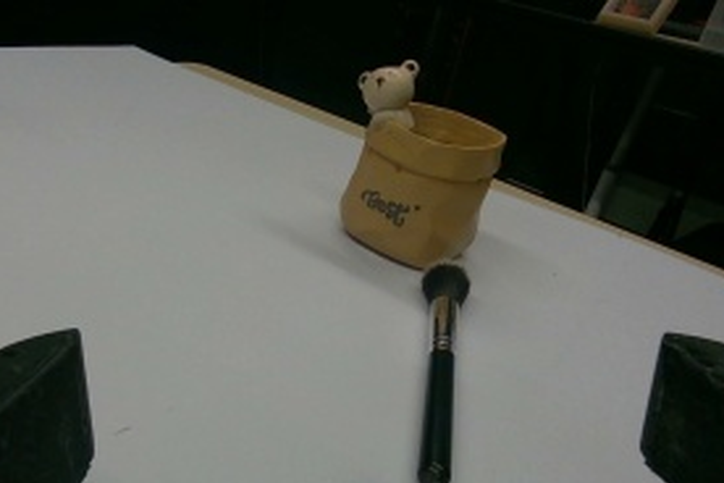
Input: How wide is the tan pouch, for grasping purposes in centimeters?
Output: ~7.2 cm
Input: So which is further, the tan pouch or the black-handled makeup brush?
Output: the tan pouch
